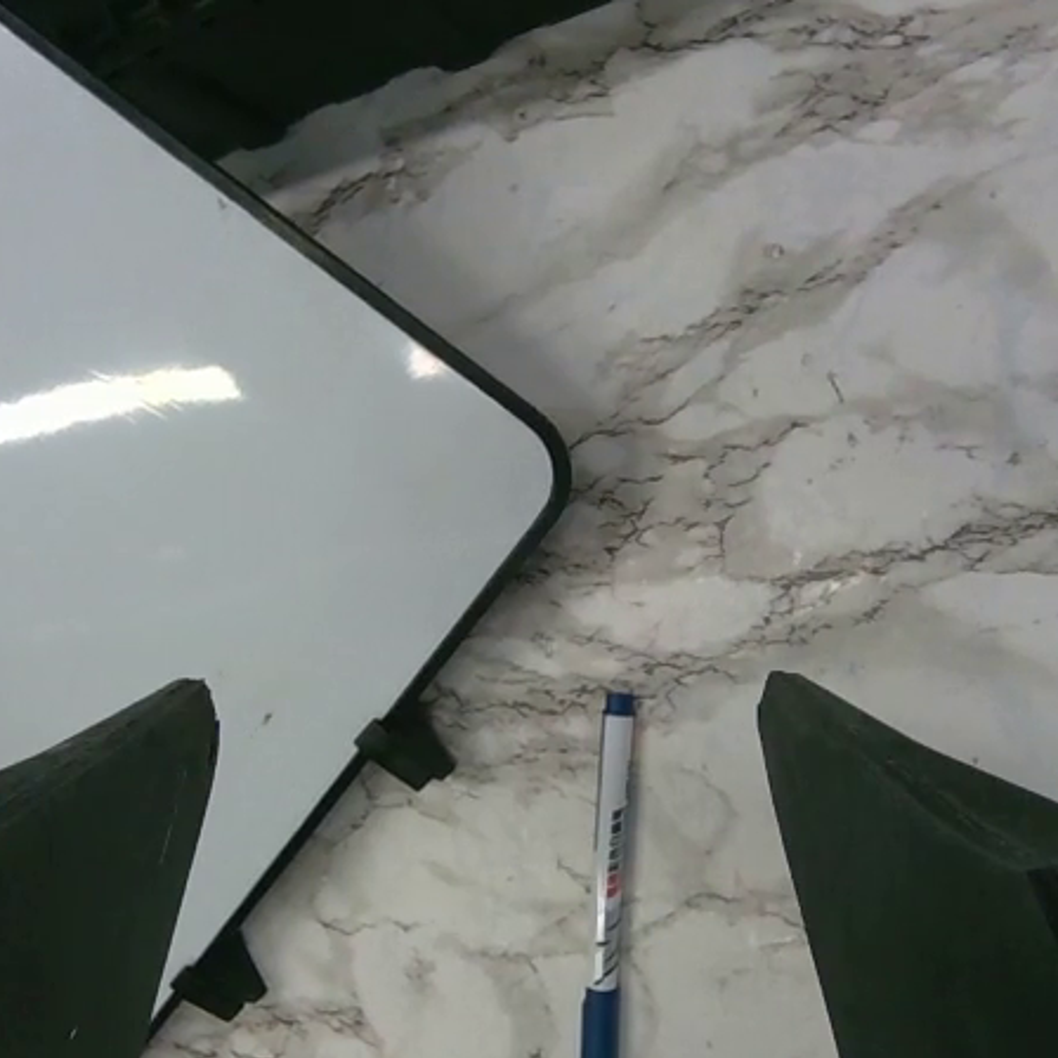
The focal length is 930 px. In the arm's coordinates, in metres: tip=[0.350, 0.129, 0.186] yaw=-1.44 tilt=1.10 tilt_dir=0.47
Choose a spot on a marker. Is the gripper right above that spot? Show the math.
Marker: at (603, 1002)
Where the gripper would land: (802, 691)
Offset right in the picture ~ -0.071 m
Offset up in the picture ~ -0.103 m
Picture right, in the arm's axes = (cos(yaw), sin(yaw)) = (cos(-1.44), sin(-1.44)) = (0.130, -0.991)
Picture up, in the arm's axes = (-sin(yaw), cos(yaw)) = (0.991, 0.130)
Move = offset right * picture right + offset up * picture up = -0.071 * (0.130, -0.991) + (-0.103) * (0.991, 0.130) = (-0.111, 0.057) m
Target = tip + move = (0.350, 0.129) + (-0.111, 0.057) = (0.239, 0.186) m
Distance to move = sqrt((-0.111)**2 + 0.057**2) = 0.125 m
Lined up (within 0.02 m)? 0.125 >= 0.02, so no
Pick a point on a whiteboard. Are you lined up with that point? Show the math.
Whiteboard: at (105, 447)
Where the gripper would land: (802, 691)
Offset right in the picture ~ -0.209 m
Offset up in the picture ~ 0.088 m
Picture right, in the arm's axes = (cos(yaw), sin(yaw)) = (cos(-1.44), sin(-1.44)) = (0.130, -0.991)
Picture up, in the arm's axes = (-sin(yaw), cos(yaw)) = (0.991, 0.130)
Move = offset right * picture right + offset up * picture up = -0.209 * (0.130, -0.991) + 0.088 * (0.991, 0.130) = (0.060, 0.219) m
Target = tip + move = (0.350, 0.129) + (0.060, 0.219) = (0.410, 0.348) m
Distance to move = sqrt(0.060**2 + 0.219**2) = 0.227 m
Lined up (within 0.02 m)? 0.227 >= 0.02, so no
